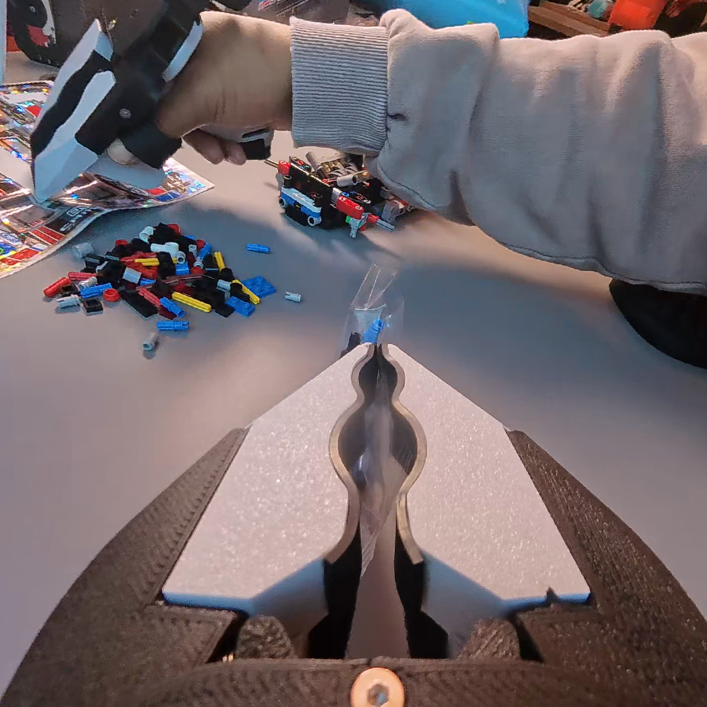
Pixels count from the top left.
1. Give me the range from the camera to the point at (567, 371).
I'd say 313 mm.
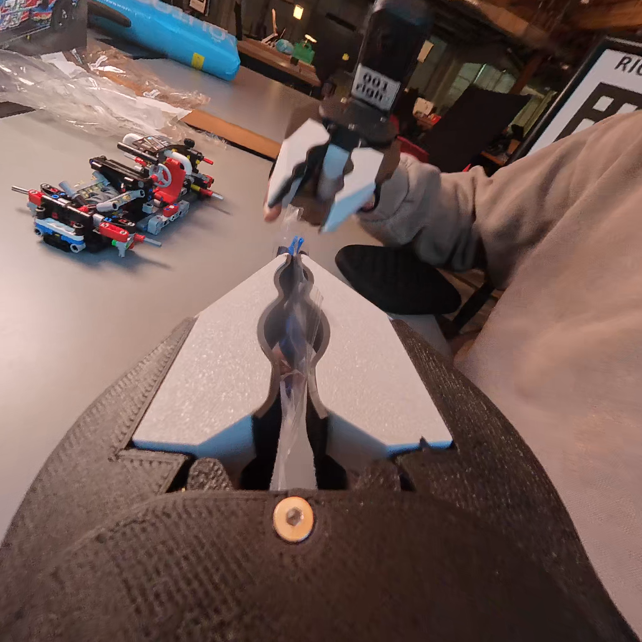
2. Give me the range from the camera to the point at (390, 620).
I'd say 46 mm.
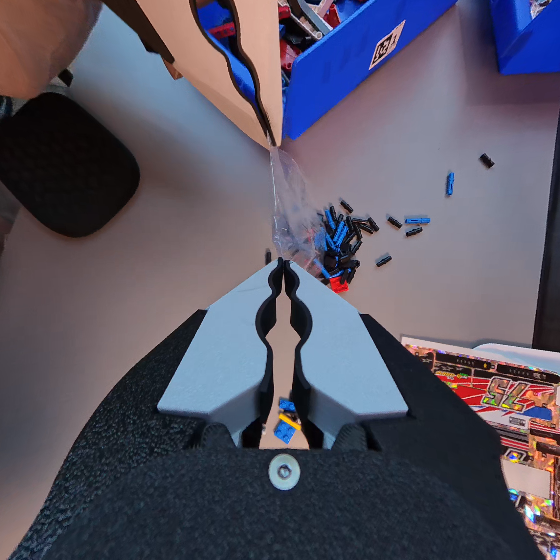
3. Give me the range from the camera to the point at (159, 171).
I'd say 319 mm.
